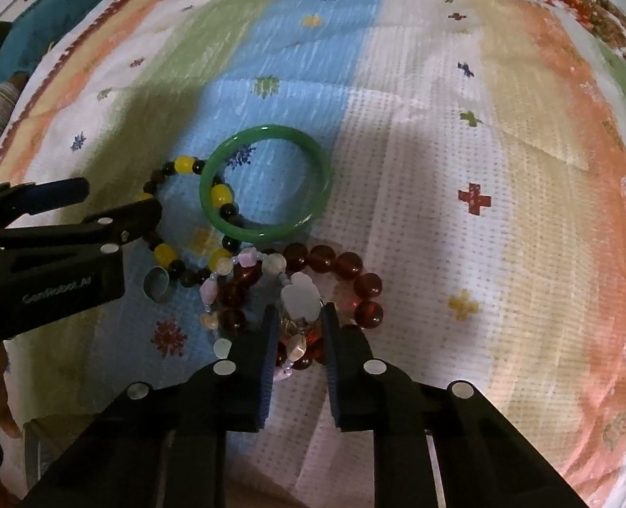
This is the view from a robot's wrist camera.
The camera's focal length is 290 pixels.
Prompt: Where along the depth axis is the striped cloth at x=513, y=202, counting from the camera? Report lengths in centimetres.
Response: 14 centimetres

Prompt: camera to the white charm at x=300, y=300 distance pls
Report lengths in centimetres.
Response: 12 centimetres

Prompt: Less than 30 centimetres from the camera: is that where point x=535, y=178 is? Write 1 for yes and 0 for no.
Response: 1

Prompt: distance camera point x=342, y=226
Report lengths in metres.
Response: 0.14 metres

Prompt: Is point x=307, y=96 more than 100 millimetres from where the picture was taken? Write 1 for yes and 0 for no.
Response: 1

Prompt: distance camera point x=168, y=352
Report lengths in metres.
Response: 0.14 metres

